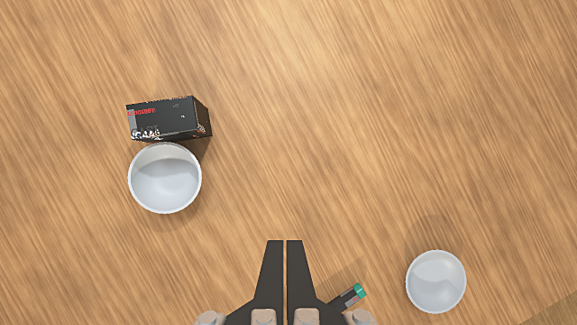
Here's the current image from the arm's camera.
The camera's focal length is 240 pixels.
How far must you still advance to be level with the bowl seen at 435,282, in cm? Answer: 17.7 centimeters
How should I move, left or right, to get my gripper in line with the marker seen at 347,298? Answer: Right
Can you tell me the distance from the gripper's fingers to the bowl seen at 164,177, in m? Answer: 0.237 meters
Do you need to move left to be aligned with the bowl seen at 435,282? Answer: No
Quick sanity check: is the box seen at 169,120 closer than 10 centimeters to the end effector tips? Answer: No
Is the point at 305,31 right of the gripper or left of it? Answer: Right
